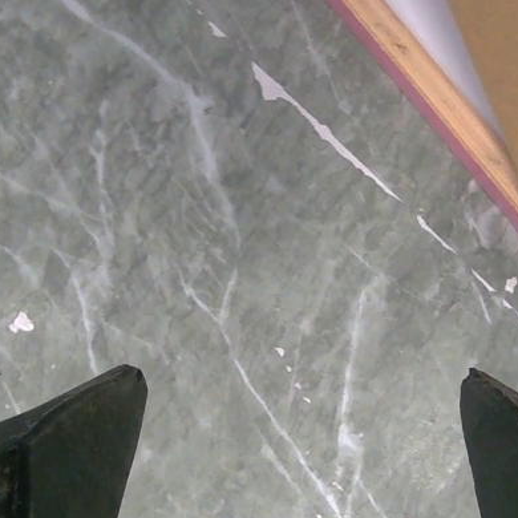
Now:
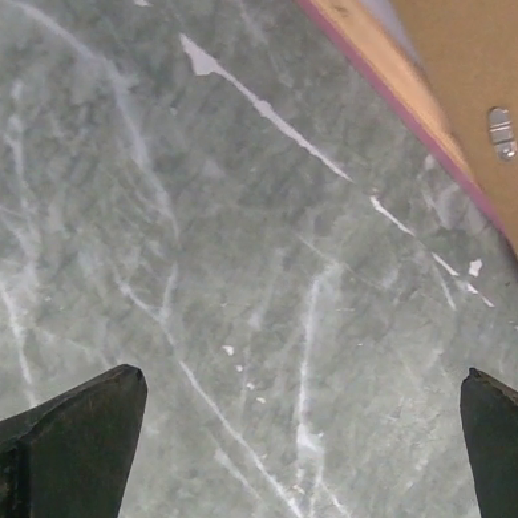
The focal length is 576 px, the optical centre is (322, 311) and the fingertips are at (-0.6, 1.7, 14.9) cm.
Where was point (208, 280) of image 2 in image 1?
[265, 286]
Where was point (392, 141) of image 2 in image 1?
[439, 166]
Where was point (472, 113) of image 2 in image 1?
out of view
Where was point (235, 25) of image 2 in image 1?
[302, 57]
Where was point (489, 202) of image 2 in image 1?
out of view
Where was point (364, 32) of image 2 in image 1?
[420, 66]
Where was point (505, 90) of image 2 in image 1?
out of view
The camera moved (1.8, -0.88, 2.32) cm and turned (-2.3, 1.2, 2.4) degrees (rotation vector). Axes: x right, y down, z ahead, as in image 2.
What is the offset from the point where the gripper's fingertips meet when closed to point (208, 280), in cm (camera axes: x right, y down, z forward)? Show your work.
Same point in image 1: (265, 286)
Lens distortion: small
Without the rotation = (265, 286) rotated by (2.3, -1.2, -2.4) degrees = (251, 265)
Disparity in x = 251 - 208 = 43 px
Pixels from centre = 251 - 322 = -71 px
Depth = (focal length · move right - pixels from centre · move ahead) / disparity = (576 · 1.8 - (-71) · 2.32) / 43 = (1036.8 - (-164.72)) / 43 = 1201.52 / 43 = 27.9 cm
Right of the camera = (x - centre x) · depth / focal length = (208 - 322) · 27.9 / 576 = -5.5 cm
Down from the camera = (y - centre y) · depth / focal length = (280 - 311) · 27.9 / 576 = -1.5 cm
Offset = (right, down, depth) - fingertips = (-5.5, -1.5, 27.9) - (-0.6, 1.7, 14.9) = (-4.9, -3.2, 13.0) cm
Between the fingers? no
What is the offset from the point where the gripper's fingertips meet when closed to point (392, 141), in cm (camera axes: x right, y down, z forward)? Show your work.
Same point in image 1: (439, 166)
Lens distortion: small
Without the rotation = (439, 166) rotated by (2.3, -1.2, -2.4) degrees = (421, 137)
Disparity in x = 421 - 392 = 29 px
Pixels from centre = 421 - 322 = 99 px
Depth = (focal length · move right - pixels from centre · move ahead) / disparity = (576 · 1.8 - 99 · 2.32) / 29 = (1036.8 - 229.68) / 29 = 807.12 / 29 = 27.8 cm
Right of the camera = (x - centre x) · depth / focal length = (392 - 322) · 27.8 / 576 = 3.4 cm
Down from the camera = (y - centre y) · depth / focal length = (141 - 311) · 27.8 / 576 = -8.2 cm
Offset = (right, down, depth) - fingertips = (3.4, -8.2, 27.8) - (-0.6, 1.7, 14.9) = (4.0, -9.9, 12.9) cm
Between the fingers? no
